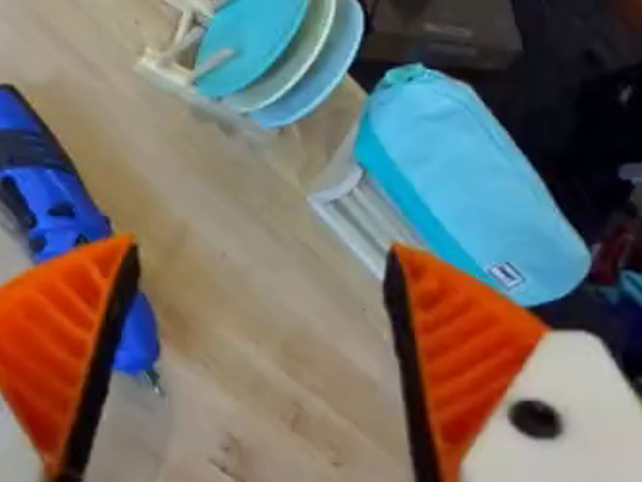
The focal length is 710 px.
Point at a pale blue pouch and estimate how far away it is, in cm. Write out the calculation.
Position in the image: (461, 178)
Endpoints: (416, 236), (519, 148)
Size in the image = sqrt((519 - 416)^2 + (236 - 148)^2) = 135 px
True size ≈ 10.3 cm
Distance = focal length * true size / size in the image = 710 * 10.3 / 135 = 54.2 cm
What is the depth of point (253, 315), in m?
0.550
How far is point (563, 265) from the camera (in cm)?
56.2
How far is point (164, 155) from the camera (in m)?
0.534
